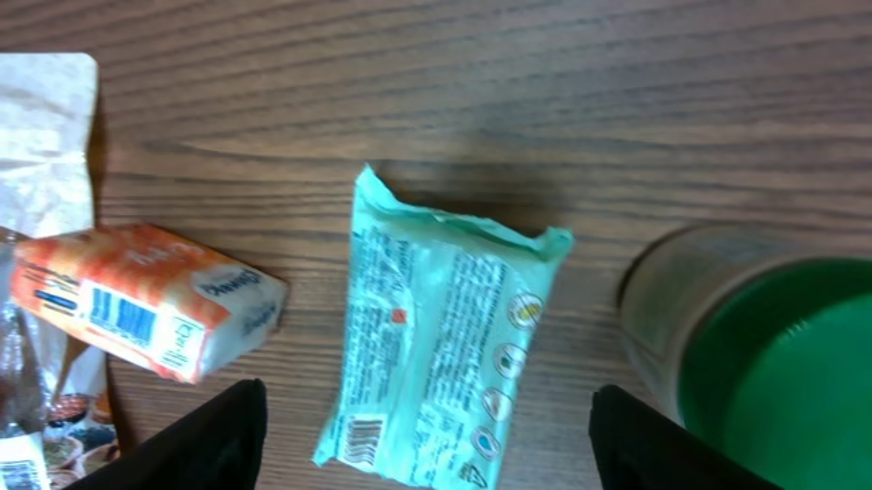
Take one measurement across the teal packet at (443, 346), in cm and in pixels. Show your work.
Physical span: about 6.4 cm
Edge pixels: (345, 316), (521, 371)
Span in pixels = sqrt((521 - 345)^2 + (371 - 316)^2) = 184 px
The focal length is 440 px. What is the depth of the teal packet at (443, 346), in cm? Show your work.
Distance = focal length * physical span / span in pixels = 440 * 6.4 / 184 = 15.3 cm
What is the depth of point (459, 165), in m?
0.171
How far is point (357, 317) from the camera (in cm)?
15.8
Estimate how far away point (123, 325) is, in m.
0.143
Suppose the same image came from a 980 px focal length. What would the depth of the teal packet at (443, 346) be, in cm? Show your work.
Distance = focal length * physical span / span in pixels = 980 * 6.4 / 184 = 34.1 cm
